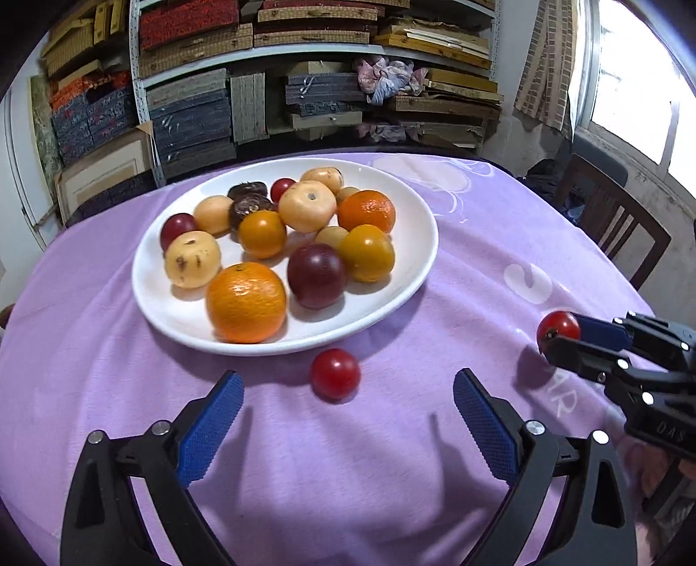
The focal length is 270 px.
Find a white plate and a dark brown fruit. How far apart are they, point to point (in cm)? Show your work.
White plate: pixel (179, 317), depth ≈ 15.9 cm
Dark brown fruit: pixel (317, 280), depth ≈ 15.2 cm
Difference across the image ≈ 10.3 cm
Depth difference = 15.9 - 15.2 = 0.7 cm
Distance = sqrt(difference across the image^2 + depth difference^2) = sqrt(10.3^2 + 0.7^2) = 10.3 cm
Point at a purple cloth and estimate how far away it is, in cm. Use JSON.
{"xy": [383, 478], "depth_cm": 11.3}
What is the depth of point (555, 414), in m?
0.130
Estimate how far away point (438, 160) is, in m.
0.418
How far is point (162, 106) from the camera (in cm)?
75.9
